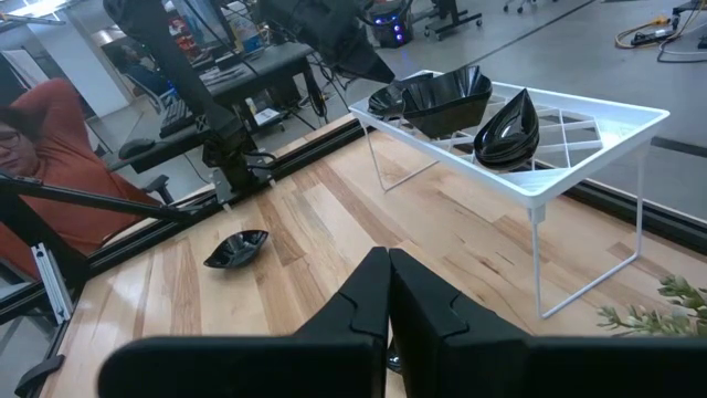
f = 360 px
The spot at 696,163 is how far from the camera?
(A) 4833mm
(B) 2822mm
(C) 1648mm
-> (C)
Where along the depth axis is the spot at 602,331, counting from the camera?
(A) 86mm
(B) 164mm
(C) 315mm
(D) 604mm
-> (C)
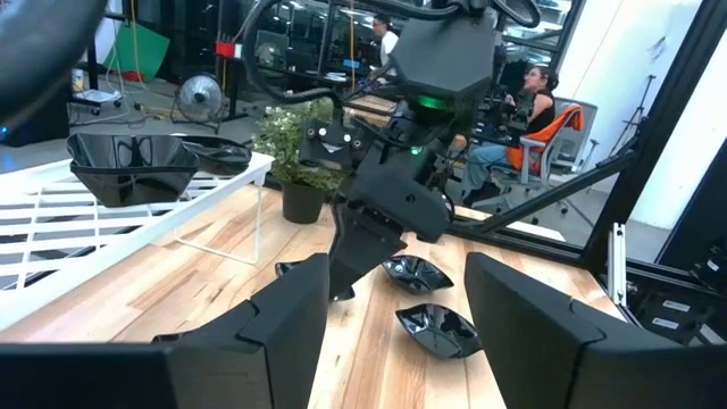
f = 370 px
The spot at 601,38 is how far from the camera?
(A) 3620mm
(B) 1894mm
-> (A)
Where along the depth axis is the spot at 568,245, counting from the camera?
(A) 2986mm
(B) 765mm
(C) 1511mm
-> (B)
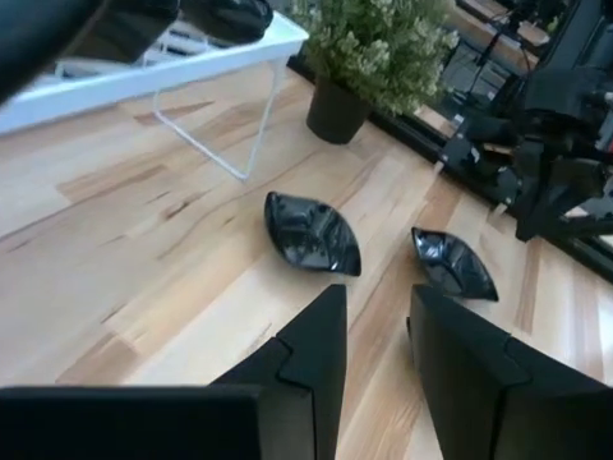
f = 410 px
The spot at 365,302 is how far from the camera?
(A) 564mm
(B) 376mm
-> (B)
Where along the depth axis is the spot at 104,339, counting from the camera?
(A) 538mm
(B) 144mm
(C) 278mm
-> (C)
